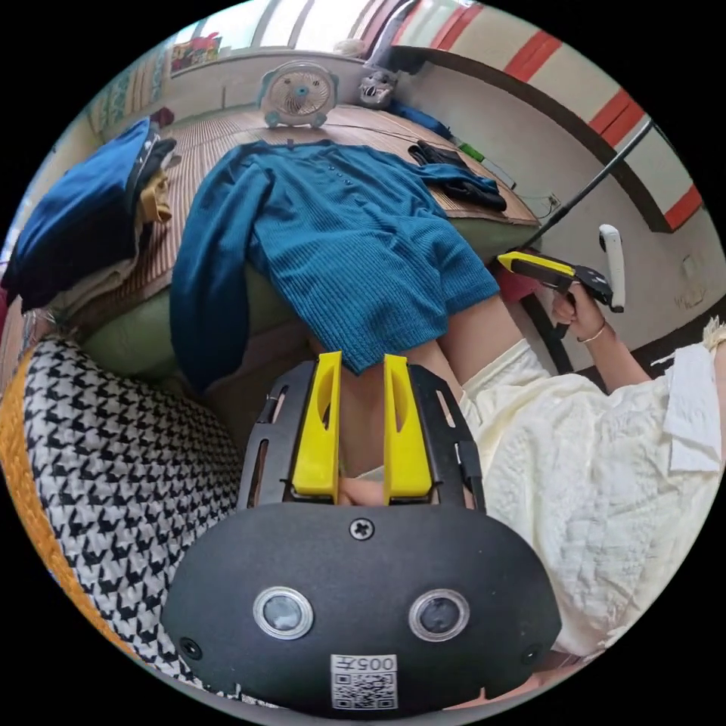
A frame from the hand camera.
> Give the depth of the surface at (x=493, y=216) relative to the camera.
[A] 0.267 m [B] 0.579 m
[B]
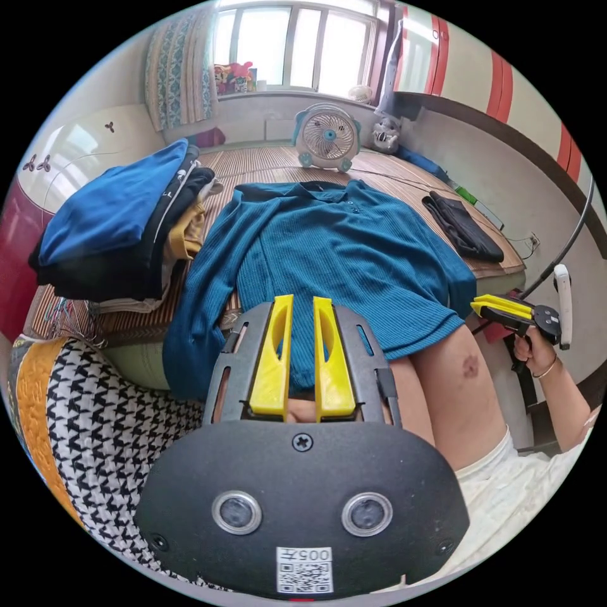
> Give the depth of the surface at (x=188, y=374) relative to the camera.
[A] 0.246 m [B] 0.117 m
[A]
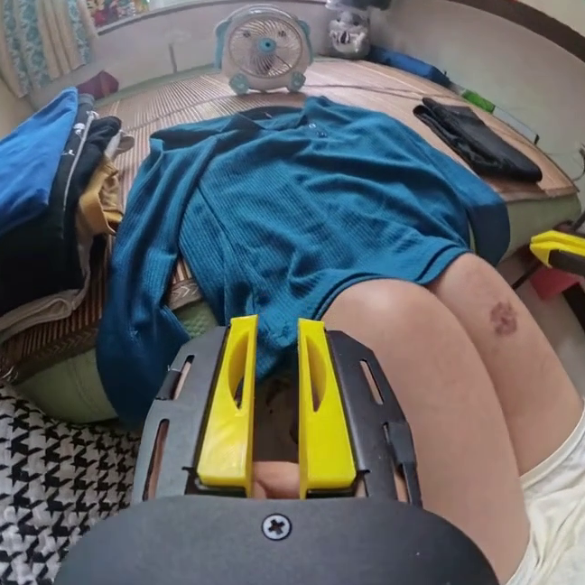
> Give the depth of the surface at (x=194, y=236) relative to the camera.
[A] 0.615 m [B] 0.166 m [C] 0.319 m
[C]
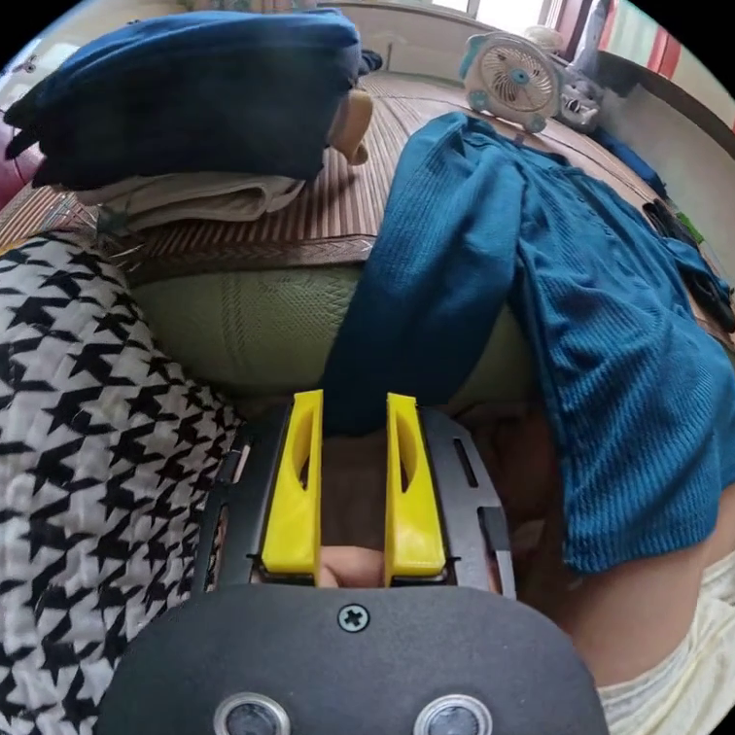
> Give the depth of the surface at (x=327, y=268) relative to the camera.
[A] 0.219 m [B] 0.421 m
[A]
